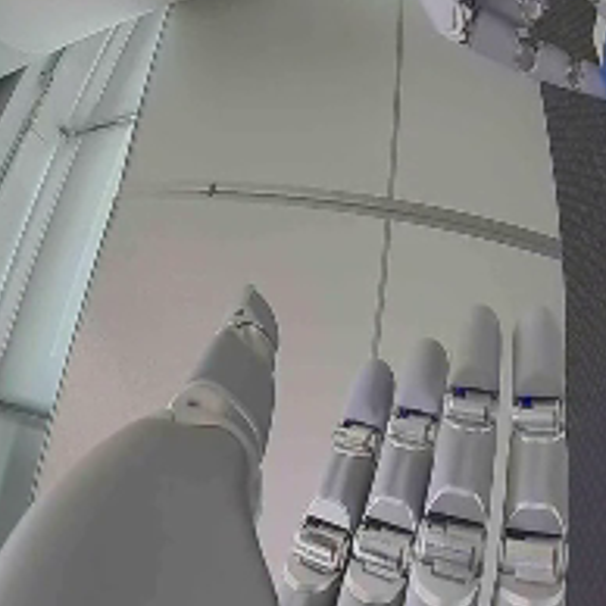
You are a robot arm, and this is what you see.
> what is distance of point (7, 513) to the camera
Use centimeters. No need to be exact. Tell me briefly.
Point (7, 513) lies at roughly 117 centimeters from the camera.
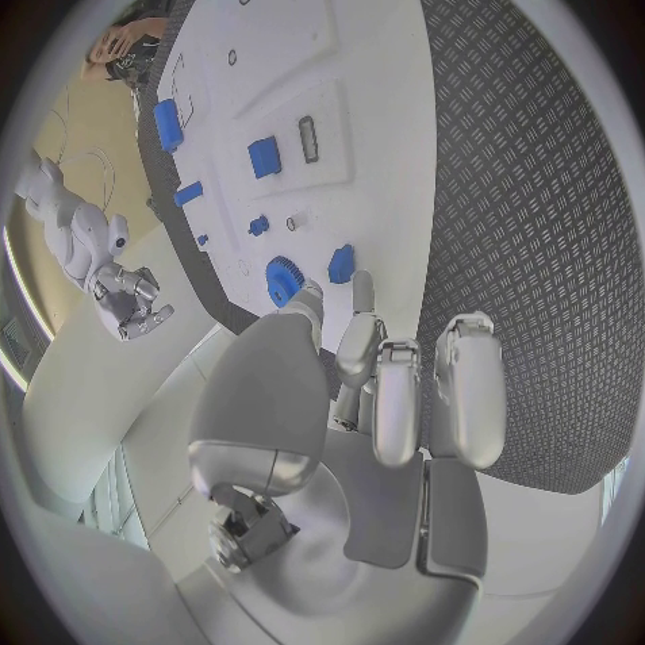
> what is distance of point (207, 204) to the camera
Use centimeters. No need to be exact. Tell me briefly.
Point (207, 204) lies at roughly 20 centimeters from the camera.
